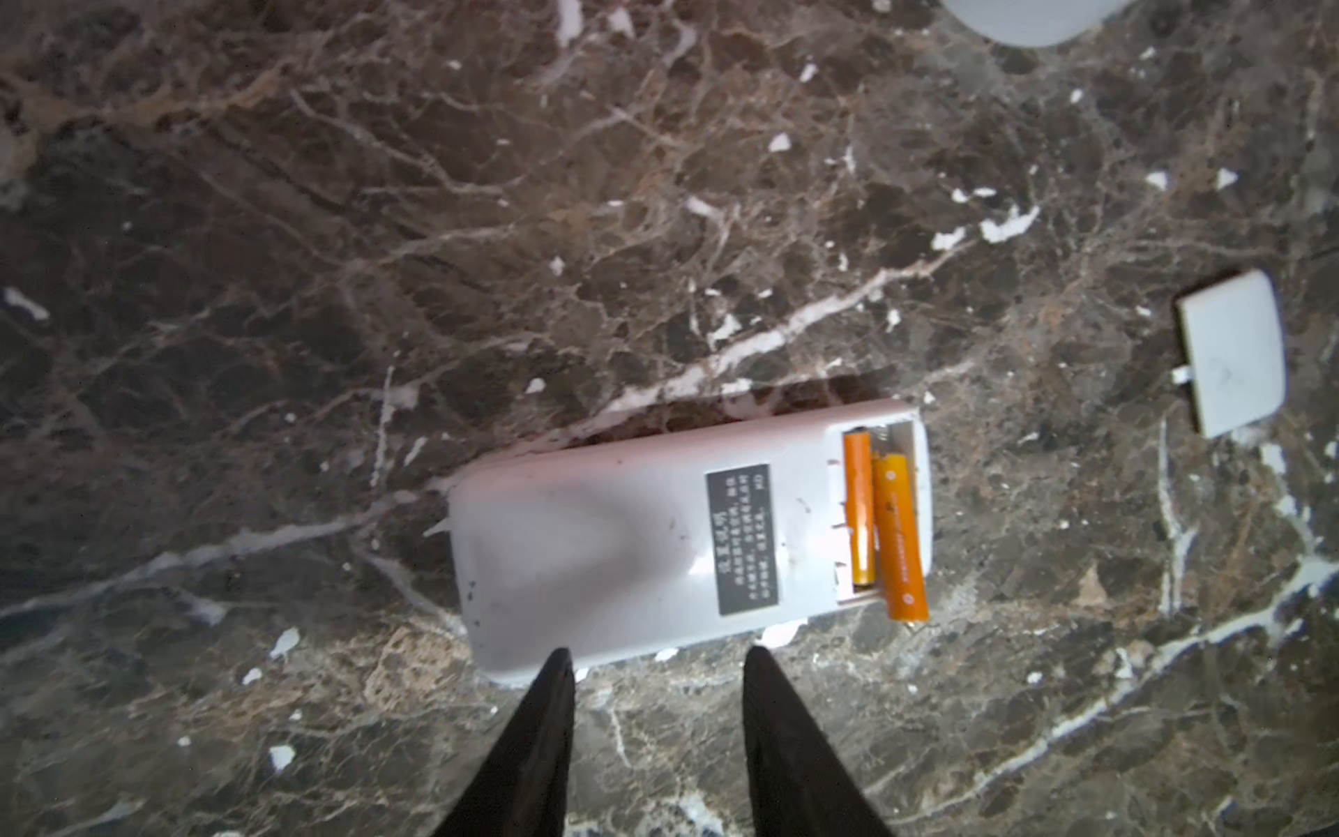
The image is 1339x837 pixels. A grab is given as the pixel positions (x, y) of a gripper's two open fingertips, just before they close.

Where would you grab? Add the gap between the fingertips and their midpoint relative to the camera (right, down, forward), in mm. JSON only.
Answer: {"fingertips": [[688, 382], [713, 650]], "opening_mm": 76, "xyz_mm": [14, 32, 137]}

